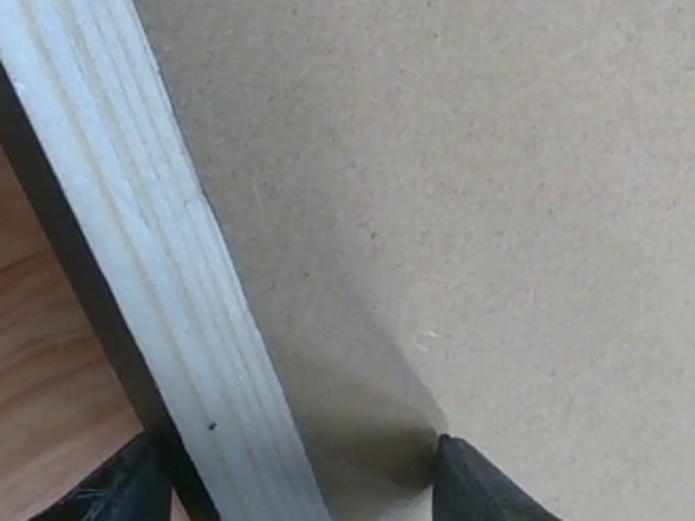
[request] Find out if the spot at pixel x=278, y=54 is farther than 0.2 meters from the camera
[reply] no
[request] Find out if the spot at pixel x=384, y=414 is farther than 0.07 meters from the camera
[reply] yes
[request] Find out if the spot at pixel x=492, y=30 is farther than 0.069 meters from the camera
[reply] yes
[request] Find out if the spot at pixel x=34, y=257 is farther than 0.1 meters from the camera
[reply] yes
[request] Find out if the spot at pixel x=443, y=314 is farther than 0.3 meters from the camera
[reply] no
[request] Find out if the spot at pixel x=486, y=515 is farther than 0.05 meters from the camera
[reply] yes
